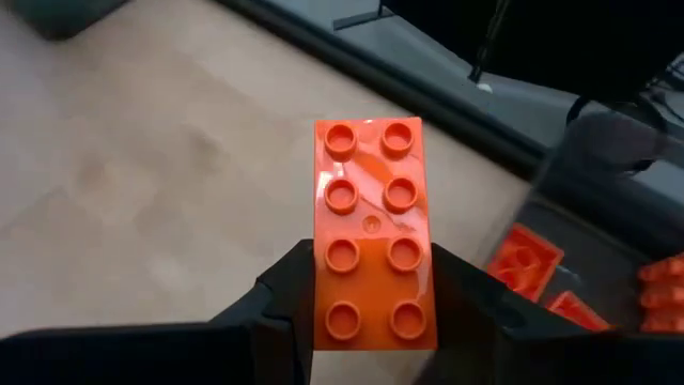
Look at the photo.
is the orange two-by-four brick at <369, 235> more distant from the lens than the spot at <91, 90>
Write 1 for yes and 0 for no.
0
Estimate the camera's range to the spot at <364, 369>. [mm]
194 millimetres
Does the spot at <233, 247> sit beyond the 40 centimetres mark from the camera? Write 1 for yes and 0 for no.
0
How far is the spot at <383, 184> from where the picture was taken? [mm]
99 millimetres
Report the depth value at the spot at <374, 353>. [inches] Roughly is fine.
8 inches
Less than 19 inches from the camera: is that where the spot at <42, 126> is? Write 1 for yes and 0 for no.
1
